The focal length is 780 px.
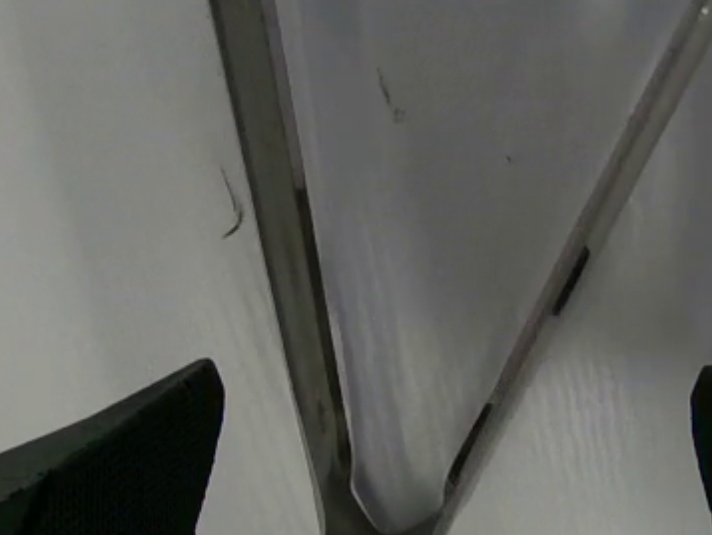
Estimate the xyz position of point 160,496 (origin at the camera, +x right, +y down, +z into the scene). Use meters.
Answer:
(-0.030, 0.035, 0.125)

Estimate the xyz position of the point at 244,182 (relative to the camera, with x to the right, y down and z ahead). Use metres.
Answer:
(-0.023, -0.017, 0.167)

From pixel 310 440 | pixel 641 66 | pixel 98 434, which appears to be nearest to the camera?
pixel 98 434

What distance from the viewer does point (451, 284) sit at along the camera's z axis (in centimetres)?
16.0

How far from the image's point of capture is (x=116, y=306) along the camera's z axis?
188mm

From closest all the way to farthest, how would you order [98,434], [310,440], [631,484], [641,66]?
[98,434] → [641,66] → [631,484] → [310,440]

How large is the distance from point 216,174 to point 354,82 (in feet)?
0.12

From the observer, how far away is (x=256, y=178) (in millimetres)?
166

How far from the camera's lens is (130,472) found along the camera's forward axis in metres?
0.11

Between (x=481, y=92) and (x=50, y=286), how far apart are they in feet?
0.36

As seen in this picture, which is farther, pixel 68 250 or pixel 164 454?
pixel 68 250

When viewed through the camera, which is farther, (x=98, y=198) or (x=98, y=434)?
(x=98, y=198)

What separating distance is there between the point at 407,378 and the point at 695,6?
94mm

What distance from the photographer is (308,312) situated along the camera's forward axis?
6.81 inches

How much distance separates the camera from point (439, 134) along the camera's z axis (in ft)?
0.49

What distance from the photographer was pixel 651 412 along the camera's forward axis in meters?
0.15

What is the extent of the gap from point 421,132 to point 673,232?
52mm

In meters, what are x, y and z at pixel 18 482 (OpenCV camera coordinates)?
(-0.037, 0.024, 0.092)

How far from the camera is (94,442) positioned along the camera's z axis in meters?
0.11

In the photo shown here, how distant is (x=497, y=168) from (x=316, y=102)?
0.124 ft

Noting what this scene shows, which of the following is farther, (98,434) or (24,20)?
(24,20)

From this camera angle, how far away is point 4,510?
85 millimetres

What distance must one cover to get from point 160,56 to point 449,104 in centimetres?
6.0
